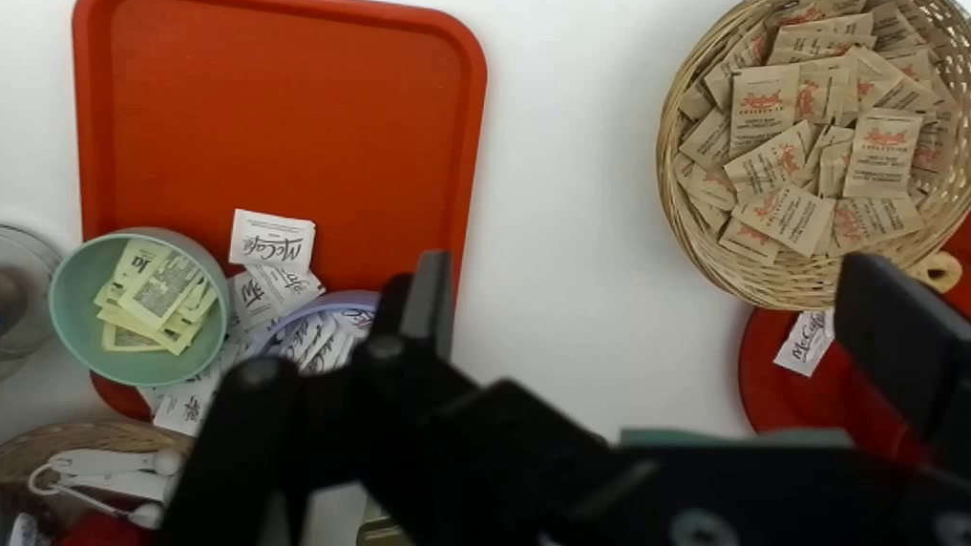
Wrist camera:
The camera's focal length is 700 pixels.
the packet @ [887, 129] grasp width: 4.1 cm
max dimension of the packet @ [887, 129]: 6.1 cm
